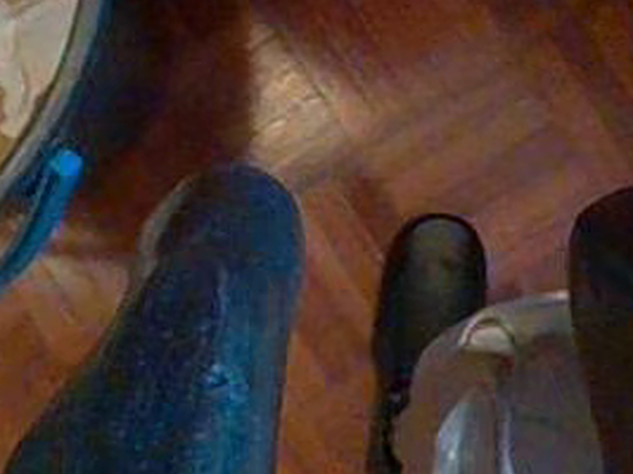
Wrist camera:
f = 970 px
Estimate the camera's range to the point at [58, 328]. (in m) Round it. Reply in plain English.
In this image, the depth of the point at [58, 328] is roughly 0.66 m.
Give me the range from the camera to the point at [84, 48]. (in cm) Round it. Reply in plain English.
Measured from the camera, the point at [84, 48] is 37 cm away.
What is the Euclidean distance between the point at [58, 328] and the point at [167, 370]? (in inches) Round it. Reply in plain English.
A straight line from the point at [58, 328] to the point at [167, 370] would be 24 in long.
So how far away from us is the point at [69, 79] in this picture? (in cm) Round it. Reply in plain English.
The z-distance from the camera to the point at [69, 79] is 37 cm.
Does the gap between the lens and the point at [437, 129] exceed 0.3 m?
yes
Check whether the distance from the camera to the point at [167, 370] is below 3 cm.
no
